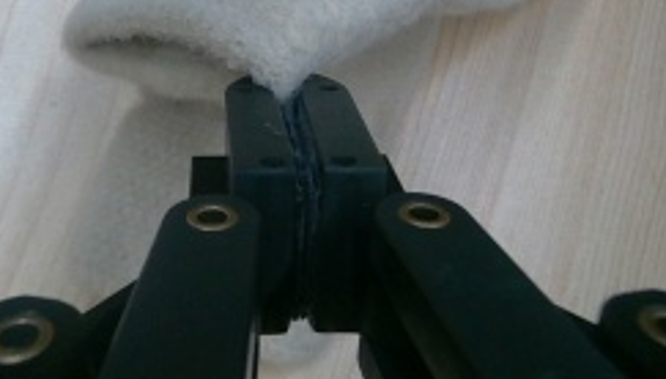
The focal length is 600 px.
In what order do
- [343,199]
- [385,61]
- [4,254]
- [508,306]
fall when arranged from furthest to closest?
[385,61], [4,254], [343,199], [508,306]

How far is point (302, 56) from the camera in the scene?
4.81 inches

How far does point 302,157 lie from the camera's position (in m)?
0.096

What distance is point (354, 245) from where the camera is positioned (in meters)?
0.089

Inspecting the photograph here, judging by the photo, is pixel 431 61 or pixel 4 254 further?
pixel 431 61

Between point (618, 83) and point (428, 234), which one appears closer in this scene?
point (428, 234)

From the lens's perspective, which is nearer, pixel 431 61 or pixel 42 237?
pixel 42 237

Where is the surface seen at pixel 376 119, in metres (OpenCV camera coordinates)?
(0.013, -0.023, 0.193)

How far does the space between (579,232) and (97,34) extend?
156 millimetres

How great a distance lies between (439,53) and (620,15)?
0.231ft

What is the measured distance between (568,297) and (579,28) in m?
0.092

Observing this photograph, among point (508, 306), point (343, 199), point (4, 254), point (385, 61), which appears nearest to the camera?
point (508, 306)

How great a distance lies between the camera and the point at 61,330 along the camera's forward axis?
0.196ft

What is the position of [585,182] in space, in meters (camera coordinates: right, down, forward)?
(0.079, -0.003, 0.204)

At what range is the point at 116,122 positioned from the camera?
173 millimetres

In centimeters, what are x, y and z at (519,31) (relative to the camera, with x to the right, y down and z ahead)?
(6.3, -5.5, 21.1)

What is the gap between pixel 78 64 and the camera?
0.571 feet

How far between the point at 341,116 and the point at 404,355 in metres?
0.041

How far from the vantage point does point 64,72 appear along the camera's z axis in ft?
0.566

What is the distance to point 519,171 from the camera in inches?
7.86

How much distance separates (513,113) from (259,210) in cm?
13.9

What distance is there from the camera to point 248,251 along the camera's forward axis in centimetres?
7.2

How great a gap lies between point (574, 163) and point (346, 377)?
0.329 feet
